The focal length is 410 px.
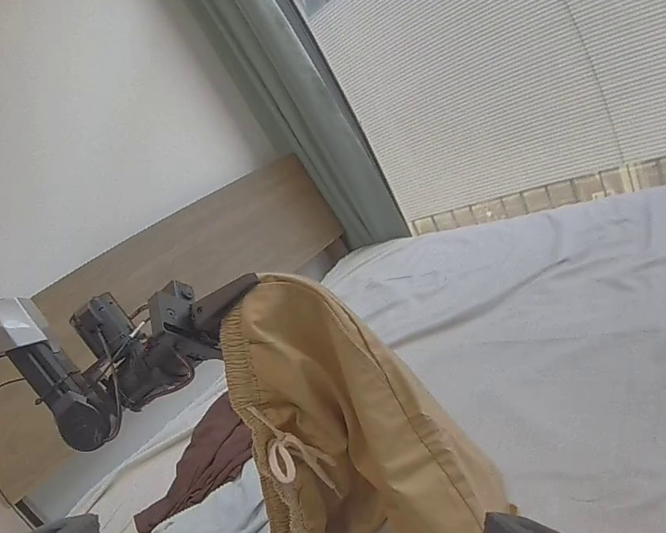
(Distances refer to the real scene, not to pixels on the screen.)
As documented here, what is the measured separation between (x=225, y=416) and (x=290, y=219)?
0.906 m

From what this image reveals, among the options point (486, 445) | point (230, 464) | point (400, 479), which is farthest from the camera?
point (230, 464)

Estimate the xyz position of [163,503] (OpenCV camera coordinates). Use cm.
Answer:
(-31.8, 44.8, 66.6)

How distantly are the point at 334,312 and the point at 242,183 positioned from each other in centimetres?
117.3

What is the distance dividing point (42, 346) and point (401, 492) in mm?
388

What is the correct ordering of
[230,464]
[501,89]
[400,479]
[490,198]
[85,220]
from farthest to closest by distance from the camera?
[490,198] → [501,89] → [85,220] → [230,464] → [400,479]

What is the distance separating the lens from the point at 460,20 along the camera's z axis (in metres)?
1.226

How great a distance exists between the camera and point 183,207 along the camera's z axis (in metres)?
1.276

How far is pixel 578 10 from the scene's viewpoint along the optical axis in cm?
102.0

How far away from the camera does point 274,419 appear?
0.369 meters

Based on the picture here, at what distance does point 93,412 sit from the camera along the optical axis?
364mm

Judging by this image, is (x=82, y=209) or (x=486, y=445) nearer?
(x=486, y=445)

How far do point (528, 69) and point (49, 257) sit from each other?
1.524 metres

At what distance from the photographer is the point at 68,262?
3.410 feet

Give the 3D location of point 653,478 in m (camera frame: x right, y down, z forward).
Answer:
(0.353, 0.214, 0.349)

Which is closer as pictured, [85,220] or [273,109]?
[85,220]

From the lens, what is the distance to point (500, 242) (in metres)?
1.134

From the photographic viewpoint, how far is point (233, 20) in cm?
142.0

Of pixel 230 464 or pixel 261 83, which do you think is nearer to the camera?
pixel 230 464

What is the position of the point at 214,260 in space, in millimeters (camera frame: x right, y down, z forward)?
(-380, -23, 1302)

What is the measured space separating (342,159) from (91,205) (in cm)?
87.5

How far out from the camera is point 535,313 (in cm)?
74.4

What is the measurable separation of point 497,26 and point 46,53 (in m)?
1.432
